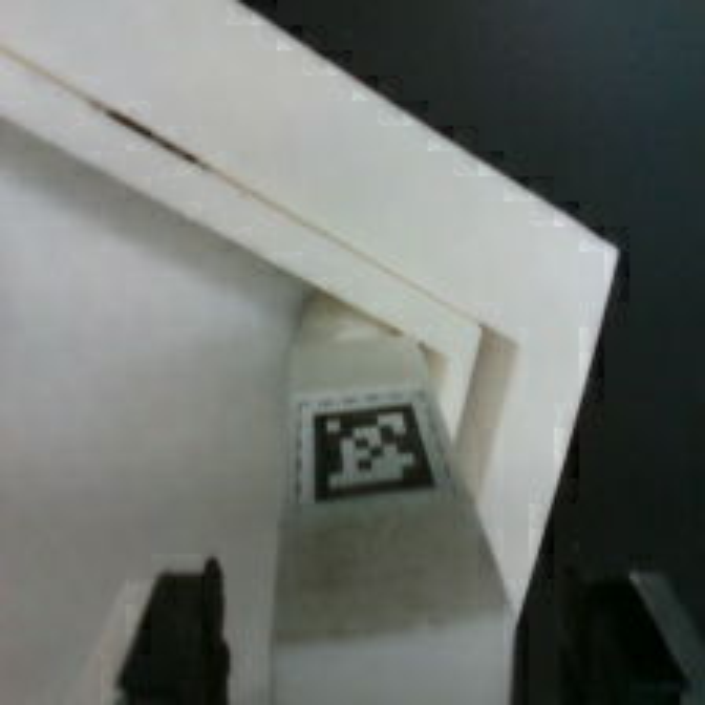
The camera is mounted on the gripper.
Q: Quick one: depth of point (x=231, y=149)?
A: Roughly 0.11 m.
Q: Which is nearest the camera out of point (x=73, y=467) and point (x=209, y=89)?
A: Point (x=209, y=89).
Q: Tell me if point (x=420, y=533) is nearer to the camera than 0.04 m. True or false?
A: False.
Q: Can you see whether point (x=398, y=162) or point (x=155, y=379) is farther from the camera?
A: Point (x=155, y=379).
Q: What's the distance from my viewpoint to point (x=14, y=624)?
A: Roughly 0.15 m.
